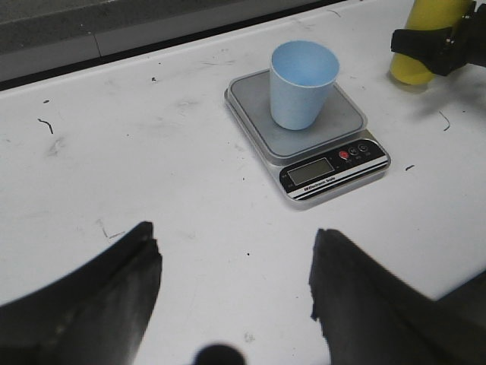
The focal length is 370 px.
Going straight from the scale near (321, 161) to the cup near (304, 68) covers 11.3 cm.
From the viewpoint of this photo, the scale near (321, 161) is 44.8 cm away.
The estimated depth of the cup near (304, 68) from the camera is 44.4 cm.
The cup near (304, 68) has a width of 6.8 cm.
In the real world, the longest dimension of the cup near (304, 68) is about 9.9 cm.
